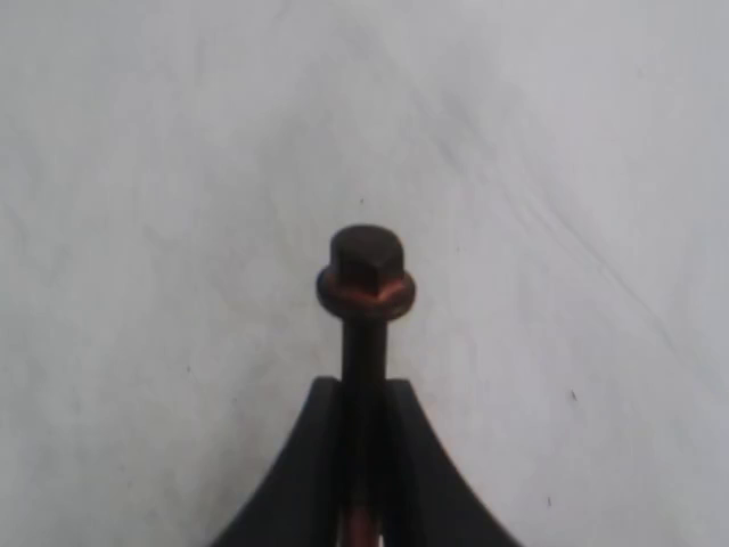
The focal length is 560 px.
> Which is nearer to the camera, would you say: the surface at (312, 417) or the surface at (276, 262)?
the surface at (312, 417)
